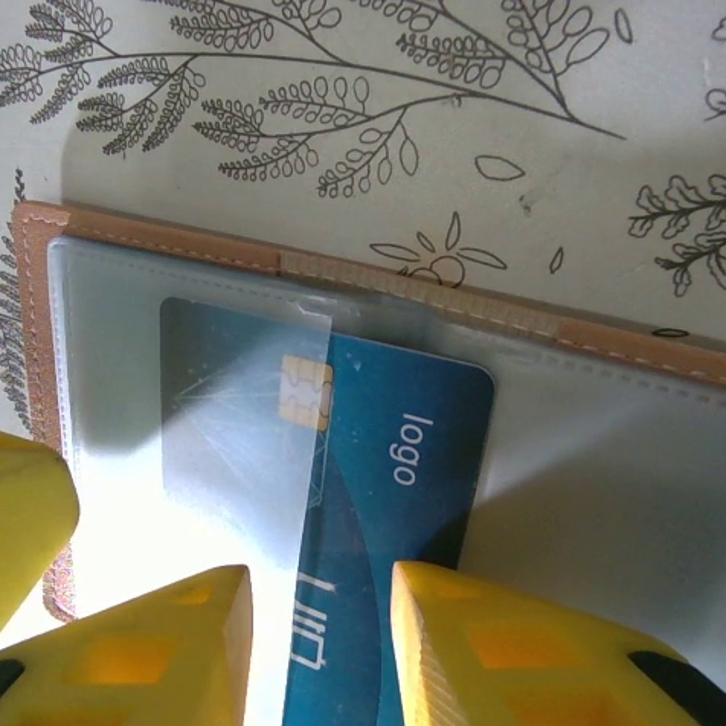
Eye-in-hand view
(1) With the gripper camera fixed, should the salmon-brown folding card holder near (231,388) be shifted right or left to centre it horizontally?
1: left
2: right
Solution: 2
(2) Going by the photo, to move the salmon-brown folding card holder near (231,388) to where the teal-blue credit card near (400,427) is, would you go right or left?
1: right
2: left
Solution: 1
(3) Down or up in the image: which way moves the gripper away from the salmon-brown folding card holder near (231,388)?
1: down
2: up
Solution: 1
